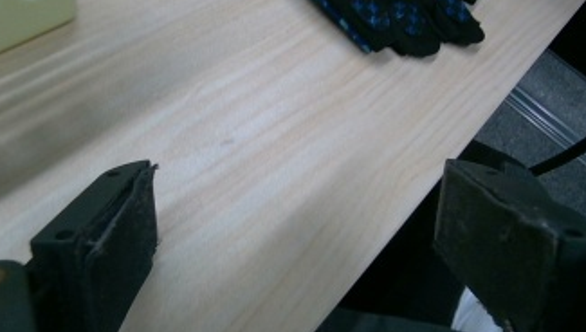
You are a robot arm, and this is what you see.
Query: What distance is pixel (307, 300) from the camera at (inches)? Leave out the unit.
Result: 4.4
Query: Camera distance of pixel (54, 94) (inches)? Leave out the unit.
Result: 4.6
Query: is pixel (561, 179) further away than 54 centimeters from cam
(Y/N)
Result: Y
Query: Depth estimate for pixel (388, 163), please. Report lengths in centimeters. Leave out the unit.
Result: 14.2
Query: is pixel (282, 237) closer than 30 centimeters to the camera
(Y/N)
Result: Y
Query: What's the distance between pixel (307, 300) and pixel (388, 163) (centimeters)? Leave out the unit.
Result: 5.8
